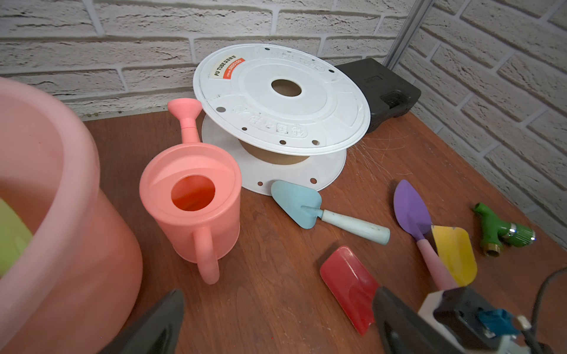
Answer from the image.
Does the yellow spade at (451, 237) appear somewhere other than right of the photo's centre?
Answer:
no
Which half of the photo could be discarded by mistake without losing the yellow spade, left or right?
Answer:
left
